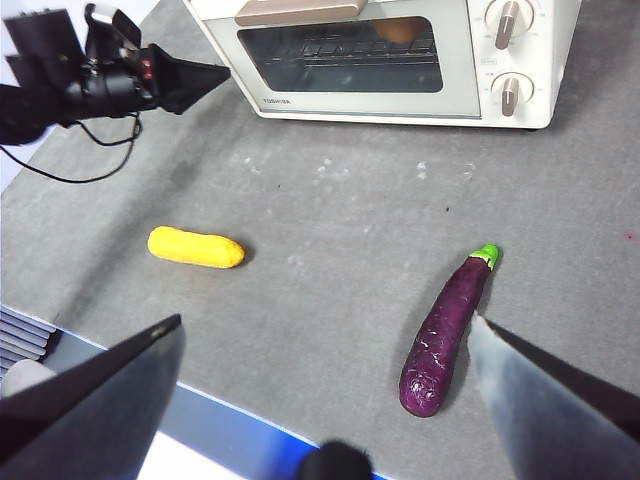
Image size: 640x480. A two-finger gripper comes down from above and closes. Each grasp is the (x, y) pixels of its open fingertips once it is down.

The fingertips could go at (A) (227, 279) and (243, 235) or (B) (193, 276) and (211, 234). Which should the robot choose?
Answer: B

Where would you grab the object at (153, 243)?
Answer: [[185, 276], [206, 230]]

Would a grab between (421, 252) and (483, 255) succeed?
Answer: No

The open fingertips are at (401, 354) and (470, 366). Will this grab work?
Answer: Yes

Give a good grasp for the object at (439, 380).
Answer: [[421, 314], [478, 333]]

